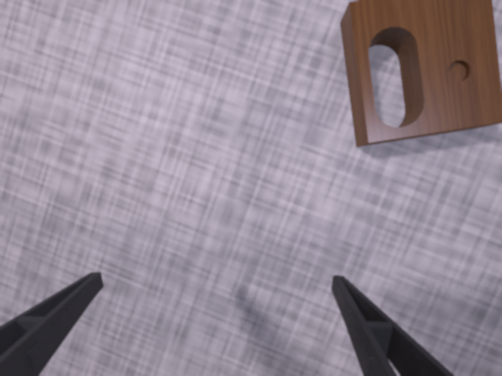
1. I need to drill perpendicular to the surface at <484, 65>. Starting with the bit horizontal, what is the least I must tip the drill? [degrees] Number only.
90
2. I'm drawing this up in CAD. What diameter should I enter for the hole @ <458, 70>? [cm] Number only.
1.2
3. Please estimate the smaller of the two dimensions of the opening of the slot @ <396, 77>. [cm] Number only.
2.7
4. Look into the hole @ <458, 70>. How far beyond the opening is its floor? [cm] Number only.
0.3
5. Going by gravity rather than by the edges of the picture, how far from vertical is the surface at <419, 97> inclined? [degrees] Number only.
2
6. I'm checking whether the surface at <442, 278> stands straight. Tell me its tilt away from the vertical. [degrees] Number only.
90
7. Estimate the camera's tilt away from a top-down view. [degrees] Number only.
6
